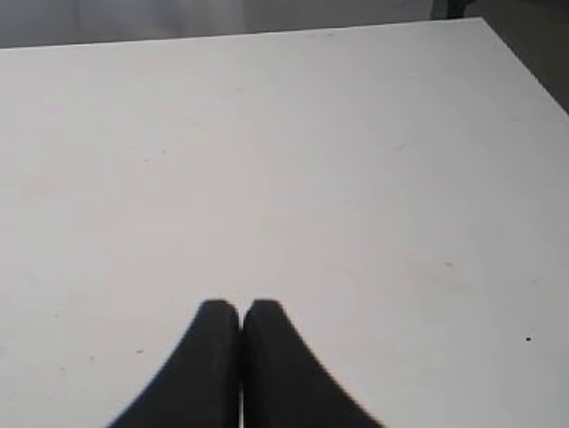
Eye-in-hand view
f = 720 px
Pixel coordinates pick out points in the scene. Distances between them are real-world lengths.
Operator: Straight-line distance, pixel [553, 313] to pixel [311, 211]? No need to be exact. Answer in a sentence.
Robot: Measured point to point, pixel [553, 313] and pixel [311, 211] are 15 cm apart.
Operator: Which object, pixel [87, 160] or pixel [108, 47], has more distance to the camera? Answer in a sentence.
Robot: Checking pixel [87, 160] against pixel [108, 47], the farther from the camera turns out to be pixel [108, 47].
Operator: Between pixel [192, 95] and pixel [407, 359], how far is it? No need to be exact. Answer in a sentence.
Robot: The segment joining pixel [407, 359] and pixel [192, 95] has a length of 31 cm.
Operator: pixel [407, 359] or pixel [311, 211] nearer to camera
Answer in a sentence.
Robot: Comparing how far pixel [407, 359] and pixel [311, 211] are from the camera, the nearer is pixel [407, 359].
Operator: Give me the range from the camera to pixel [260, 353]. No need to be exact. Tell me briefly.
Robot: The camera sees pixel [260, 353] at a depth of 10 cm.
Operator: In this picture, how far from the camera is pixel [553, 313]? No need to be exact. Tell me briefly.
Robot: From the lens, pixel [553, 313] is about 38 cm away.
